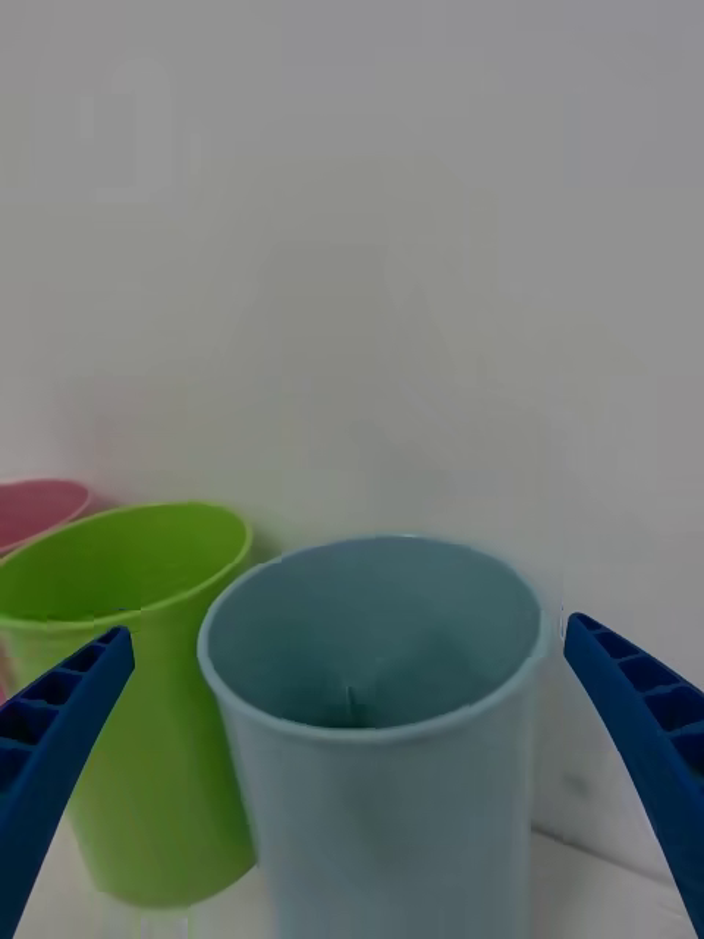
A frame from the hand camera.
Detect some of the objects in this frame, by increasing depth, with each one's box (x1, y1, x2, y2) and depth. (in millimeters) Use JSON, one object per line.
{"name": "green plastic cup", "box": [0, 502, 254, 907], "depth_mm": 342}
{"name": "light blue plastic cup", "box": [198, 536, 550, 939], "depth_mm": 374}
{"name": "pink plastic cup", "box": [0, 478, 109, 703], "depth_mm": 522}

